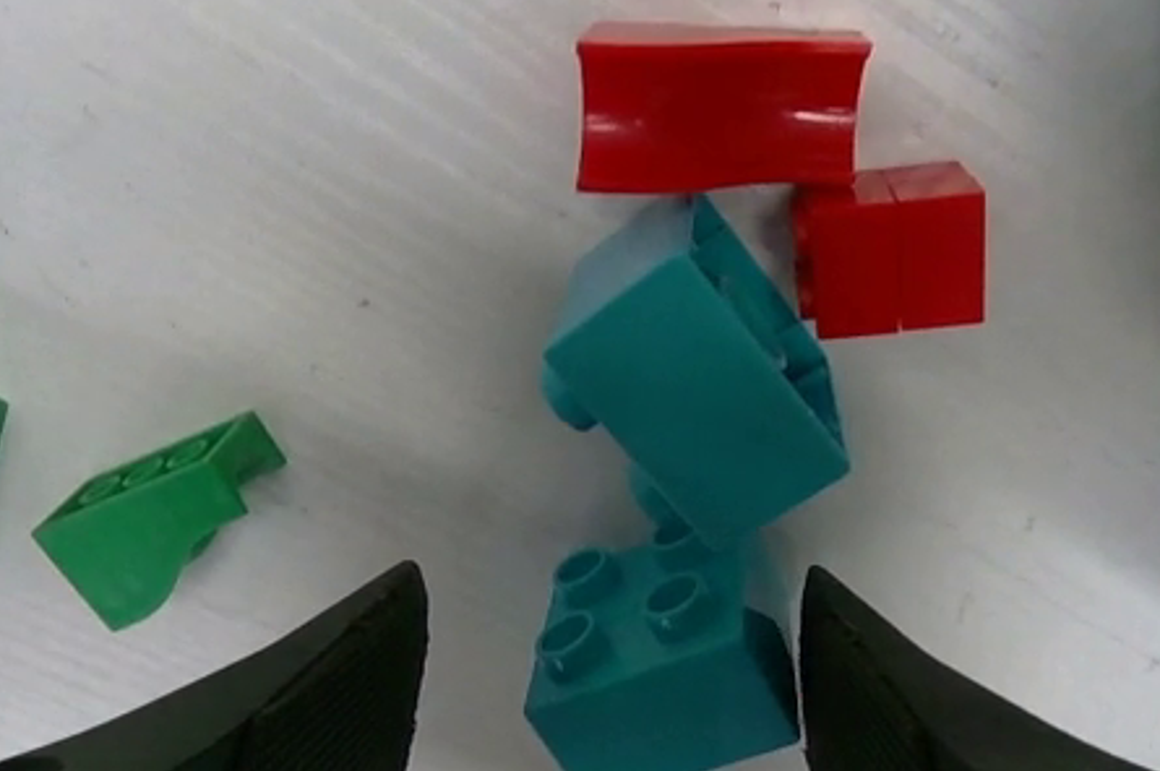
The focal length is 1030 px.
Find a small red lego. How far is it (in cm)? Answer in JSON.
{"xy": [694, 110], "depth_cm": 11.2}
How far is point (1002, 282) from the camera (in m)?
0.13
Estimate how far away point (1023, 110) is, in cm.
12.2
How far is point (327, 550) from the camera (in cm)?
16.0
